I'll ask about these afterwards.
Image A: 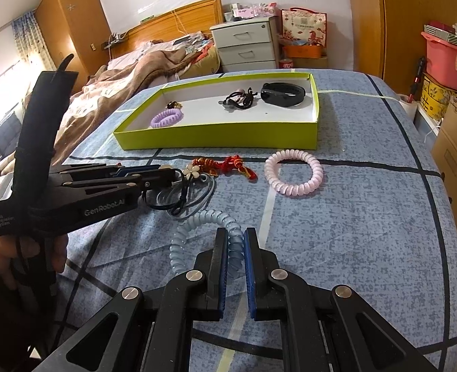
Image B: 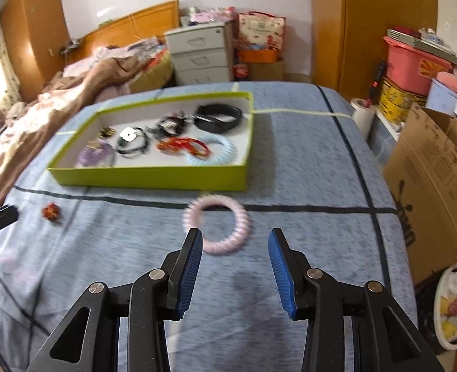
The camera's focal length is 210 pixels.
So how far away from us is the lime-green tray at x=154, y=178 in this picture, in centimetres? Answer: 18.8 centimeters.
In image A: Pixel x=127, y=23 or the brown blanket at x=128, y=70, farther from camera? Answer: Pixel x=127, y=23.
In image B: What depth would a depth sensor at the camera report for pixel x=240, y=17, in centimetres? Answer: 114.2 centimeters.
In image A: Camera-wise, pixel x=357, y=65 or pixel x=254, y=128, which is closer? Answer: Pixel x=254, y=128.
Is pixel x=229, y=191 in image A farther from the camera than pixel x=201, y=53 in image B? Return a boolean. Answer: False
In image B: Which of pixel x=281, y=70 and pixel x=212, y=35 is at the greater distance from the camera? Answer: Pixel x=281, y=70.
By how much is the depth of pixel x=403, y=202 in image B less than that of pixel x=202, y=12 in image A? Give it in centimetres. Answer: 82.3 centimeters.
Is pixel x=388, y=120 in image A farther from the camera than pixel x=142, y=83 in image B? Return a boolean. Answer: False
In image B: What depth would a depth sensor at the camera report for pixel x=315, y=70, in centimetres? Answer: 126.0 centimeters.
